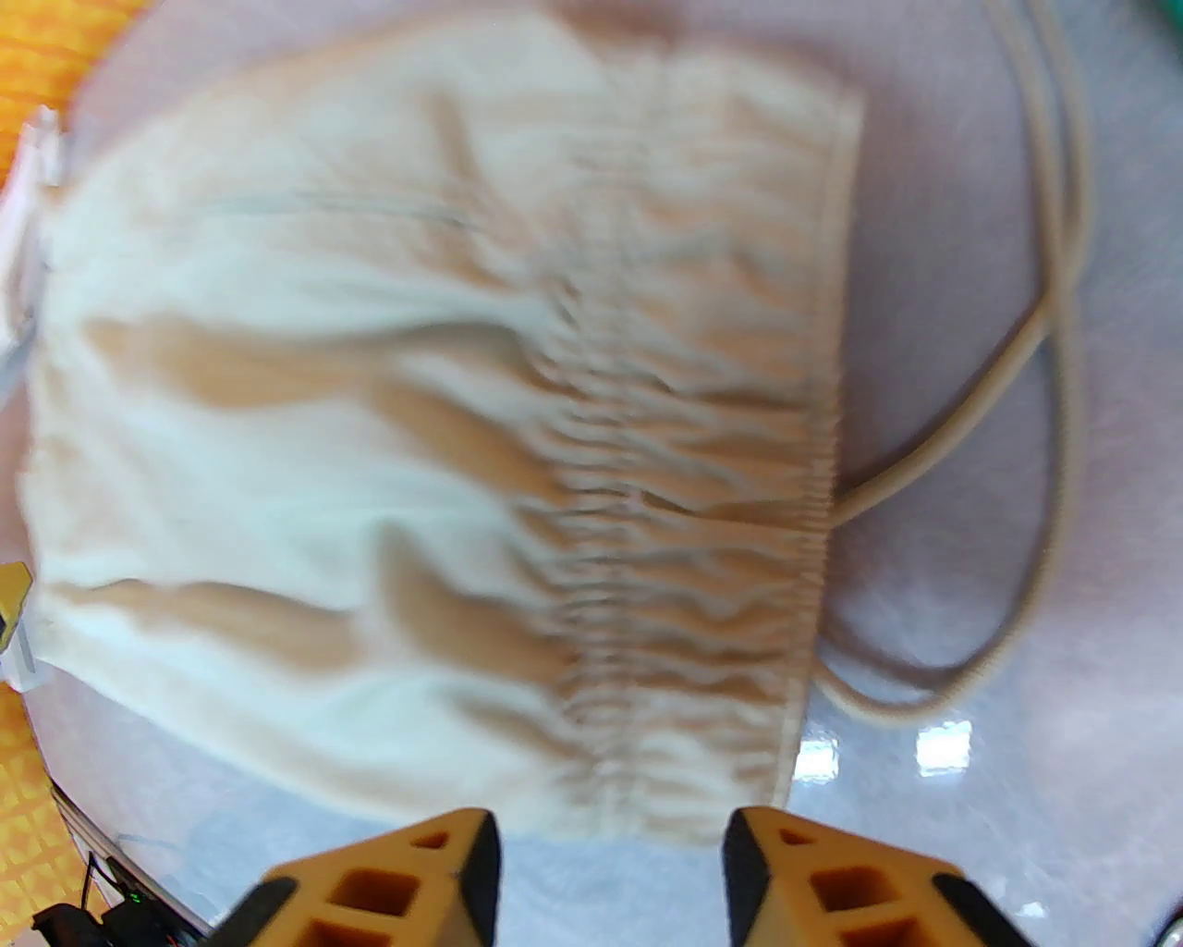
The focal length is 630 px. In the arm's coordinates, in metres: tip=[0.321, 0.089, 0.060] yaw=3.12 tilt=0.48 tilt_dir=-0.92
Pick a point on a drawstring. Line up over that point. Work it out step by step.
Drawstring: at (1066, 208)
Going straight down, the gripper lands at: (673, 703)
Error right in the picture: about 0.098 m
Error up in the picture: about 0.117 m
Picture right, in the arm's axes = (cos(yaw), sin(yaw)) = (cos(3.12), sin(3.12)) = (-1.000, 0.022)
Picture up, in the arm's axes = (-sin(yaw), cos(yaw)) = (-0.022, -1.000)
Move = error right * picture right + error up * picture up = 0.098 * (-1.000, 0.022) + 0.117 * (-0.022, -1.000) = (-0.101, -0.115) m
New position = tip + move = (0.321, 0.089) + (-0.101, -0.115) = (0.220, -0.026) m
Distance to move = sqrt((-0.101)^2 + (-0.115)^2) = 0.153 m
Lined up to begin with (within 0.02 m)? 0.153 >= 0.02, so no
